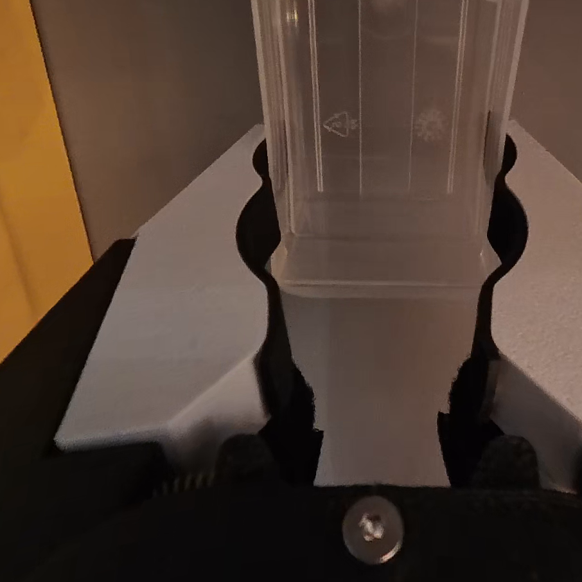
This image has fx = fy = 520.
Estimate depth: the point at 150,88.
200 mm.
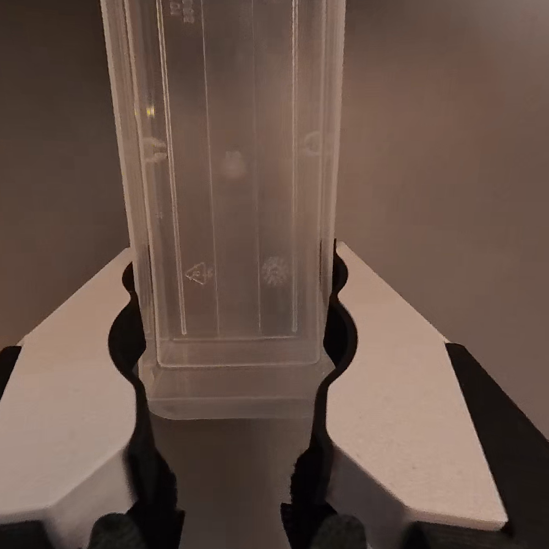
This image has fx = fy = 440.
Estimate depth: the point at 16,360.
84 mm.
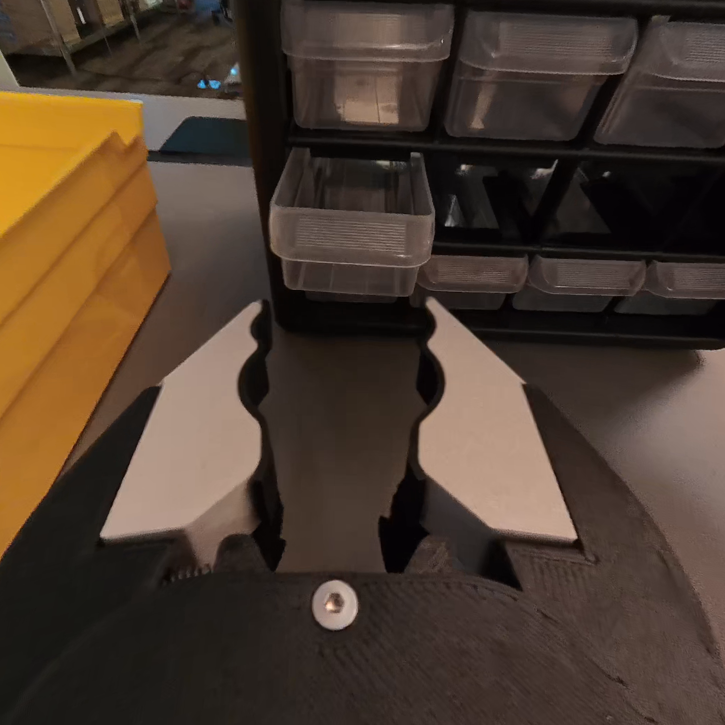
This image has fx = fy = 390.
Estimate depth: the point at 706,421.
214 mm.
